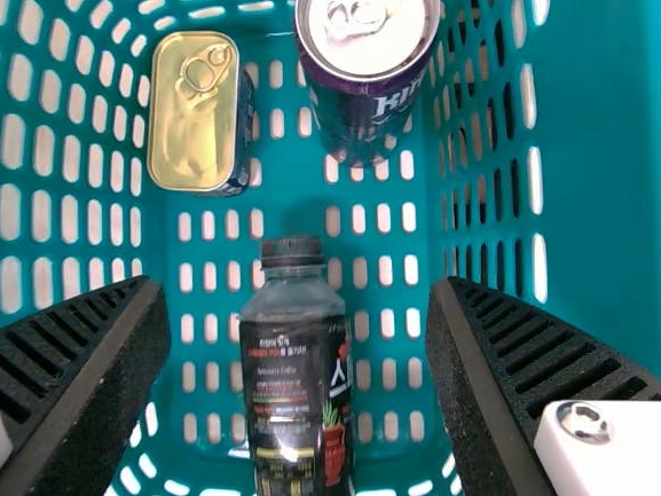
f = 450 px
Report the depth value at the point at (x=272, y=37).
13.0 inches
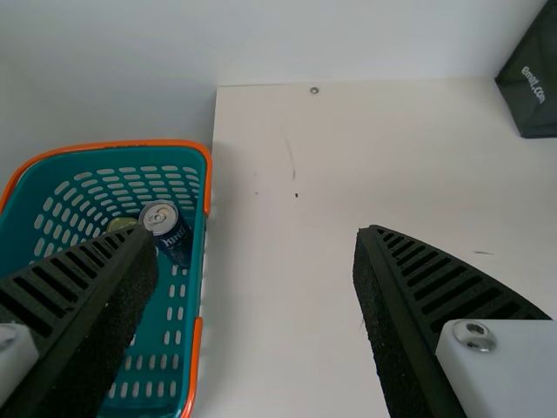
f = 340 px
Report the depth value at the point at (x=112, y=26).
19.7 inches
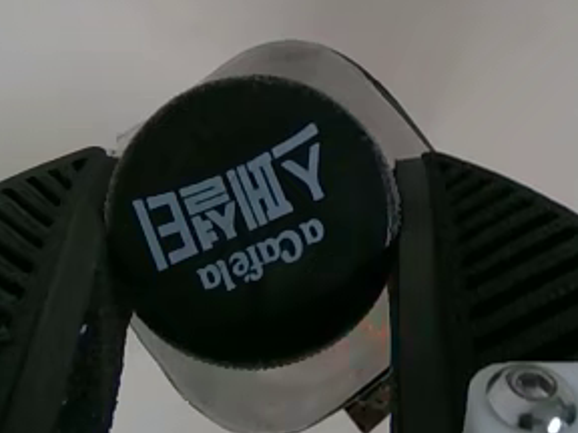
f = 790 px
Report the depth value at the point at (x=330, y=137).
4.2 inches
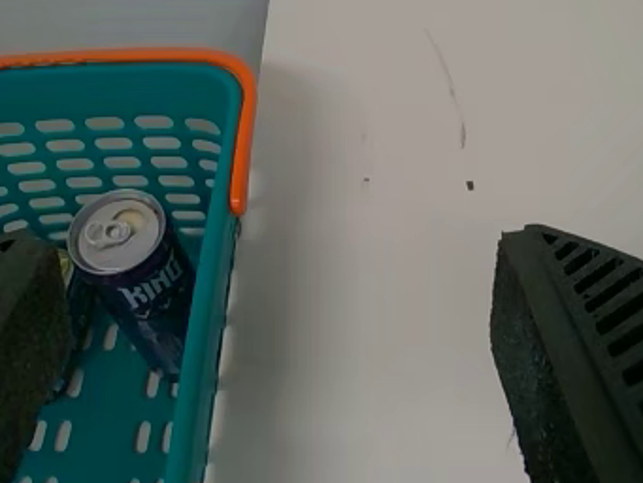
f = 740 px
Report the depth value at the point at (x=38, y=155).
19.8 inches
